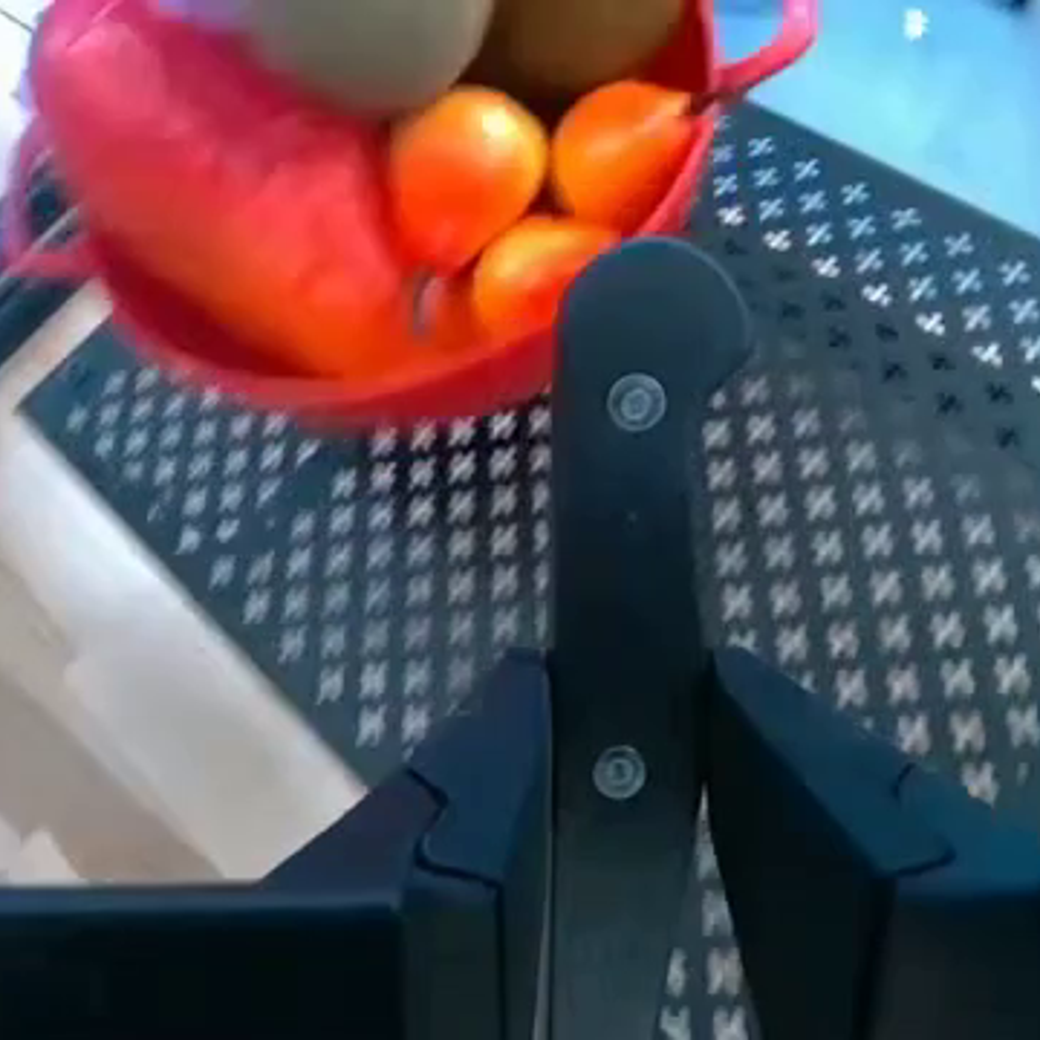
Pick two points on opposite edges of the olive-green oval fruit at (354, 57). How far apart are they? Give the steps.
Actual size ≈ 4.0 cm
Edges: (264, 57), (472, 57)
Size in pixels = 472 - 264 = 208 px
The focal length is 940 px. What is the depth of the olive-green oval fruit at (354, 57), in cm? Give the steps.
Distance from the camera = focal length × actual size / size in pixels = 940 × 4.0 / 208 = 18.1 cm
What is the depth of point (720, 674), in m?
0.096
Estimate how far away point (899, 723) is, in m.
0.198
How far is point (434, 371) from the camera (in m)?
0.177
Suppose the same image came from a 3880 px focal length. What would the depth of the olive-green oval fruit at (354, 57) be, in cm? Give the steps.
Distance from the camera = focal length × actual size / size in pixels = 3880 × 4.0 / 208 = 74.6 cm
